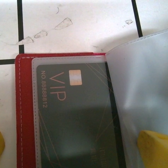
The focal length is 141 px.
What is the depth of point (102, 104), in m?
0.096
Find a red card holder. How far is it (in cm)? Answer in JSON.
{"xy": [25, 113], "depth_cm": 9.2}
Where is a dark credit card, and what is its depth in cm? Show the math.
Location: (74, 116)
Edge pixels: (39, 119), (117, 115)
Span in the image = √((117 - 39)² + (119 - 115)²) = 78 px
Physical span ≈ 5.3 cm
Depth = focal length × physical span / span in the image = 141 × 5.3 / 78 = 9.6 cm
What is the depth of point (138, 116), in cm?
9.4
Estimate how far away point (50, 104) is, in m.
0.093
